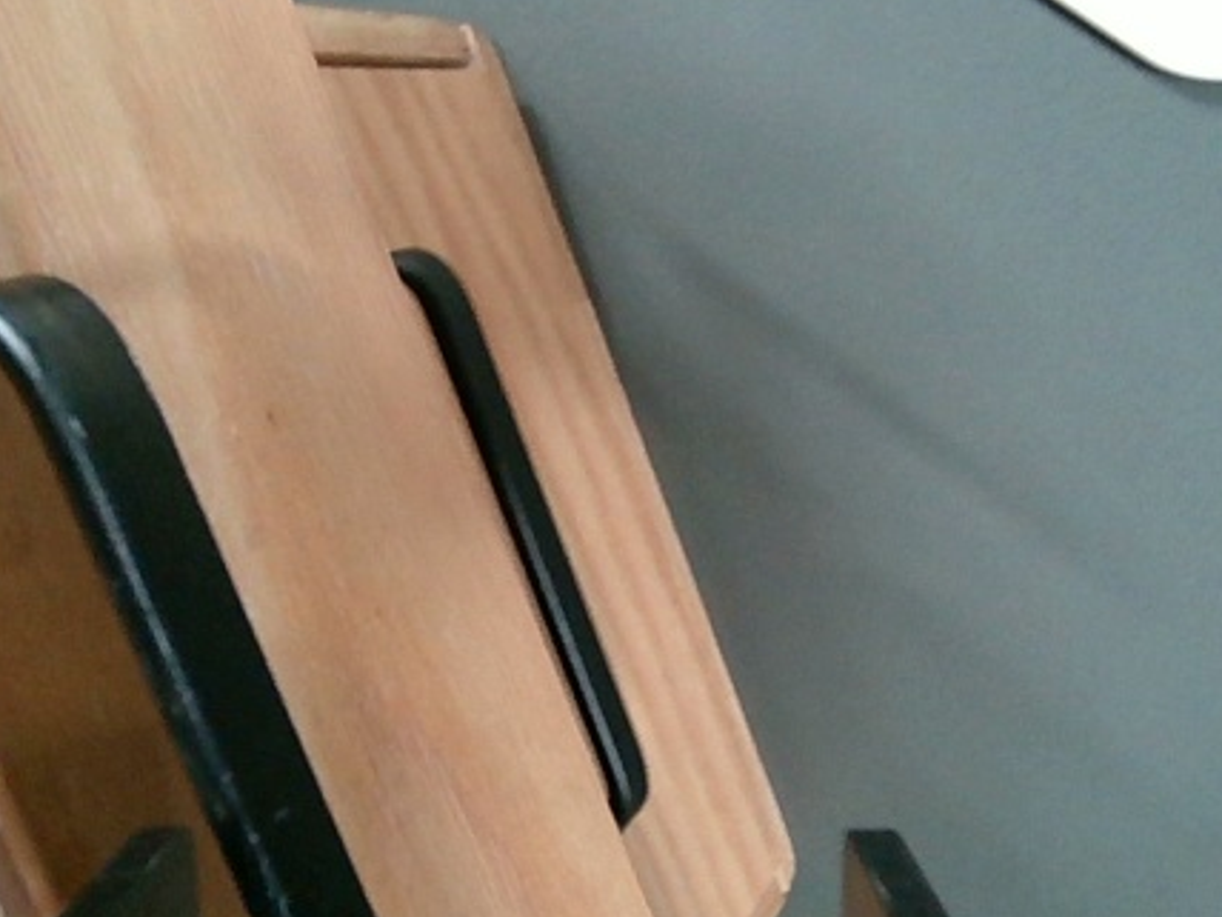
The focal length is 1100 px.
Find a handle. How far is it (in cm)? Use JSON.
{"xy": [452, 315], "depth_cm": 28.0}
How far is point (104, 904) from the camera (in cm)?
12.2
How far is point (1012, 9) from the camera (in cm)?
31.0
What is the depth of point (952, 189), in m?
0.332
